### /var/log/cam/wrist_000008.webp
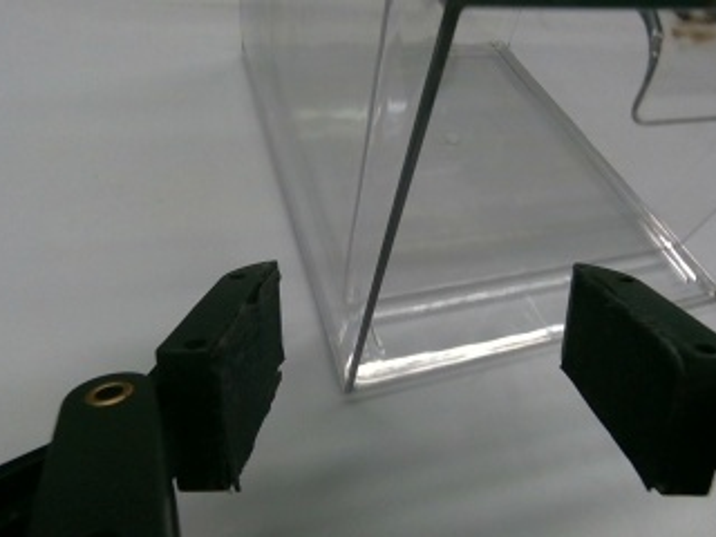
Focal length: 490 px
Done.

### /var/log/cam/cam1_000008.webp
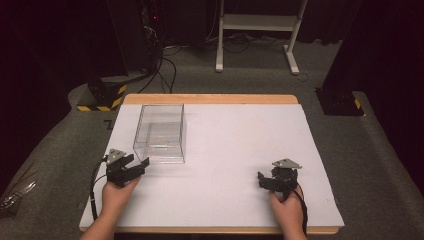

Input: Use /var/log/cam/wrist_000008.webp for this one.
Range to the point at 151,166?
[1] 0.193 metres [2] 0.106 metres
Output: 1
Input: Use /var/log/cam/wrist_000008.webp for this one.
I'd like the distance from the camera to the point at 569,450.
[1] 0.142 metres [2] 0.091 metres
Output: 1
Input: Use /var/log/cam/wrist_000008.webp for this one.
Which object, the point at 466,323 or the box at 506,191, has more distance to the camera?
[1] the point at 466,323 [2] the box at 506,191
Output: 2
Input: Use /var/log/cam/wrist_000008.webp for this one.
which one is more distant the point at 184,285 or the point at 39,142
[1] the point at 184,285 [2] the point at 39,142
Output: 2
